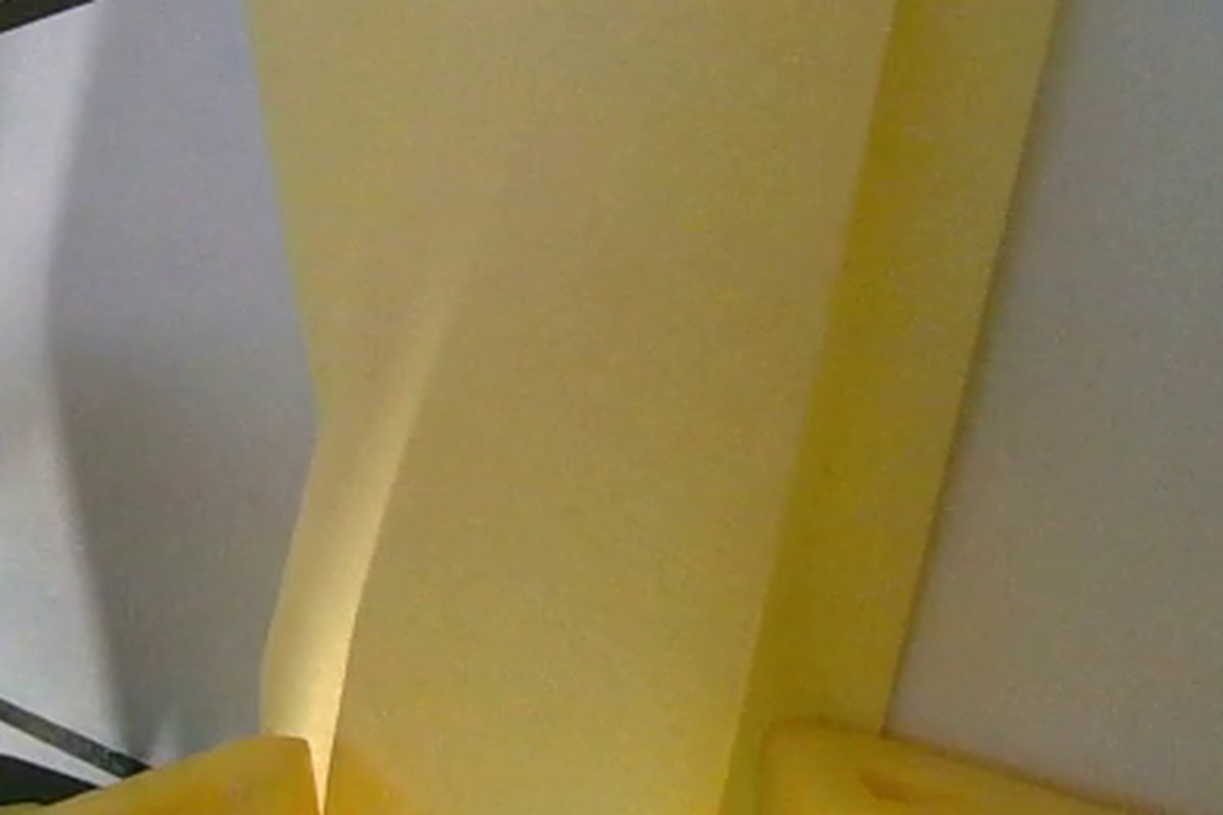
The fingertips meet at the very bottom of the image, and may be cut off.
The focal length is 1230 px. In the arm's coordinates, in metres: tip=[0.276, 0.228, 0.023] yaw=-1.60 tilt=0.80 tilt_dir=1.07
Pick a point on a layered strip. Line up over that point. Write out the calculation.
Layered strip: at (664, 269)
Spot straight below the gripper: (533, 796)
Error right in the picture ≈ 0.010 m
Error up in the picture ≈ 0.040 m
Picture right, in the arm's axes = (cos(yaw), sin(yaw)) = (cos(-1.60), sin(-1.60)) = (-0.029, -1.000)
Picture up, in the arm's axes = (-sin(yaw), cos(yaw)) = (1.000, -0.029)
Move = error right * picture right + error up * picture up = 0.010 * (-0.029, -1.000) + 0.040 * (1.000, -0.029) = (0.040, -0.011) m
Goal = tip + move = (0.276, 0.228) + (0.040, -0.011) = (0.316, 0.217) m
Distance to move = sqrt(0.040^2 + (-0.011)^2) = 0.041 m
Lined up already (within 0.02 m)? 0.041 >= 0.02, so no
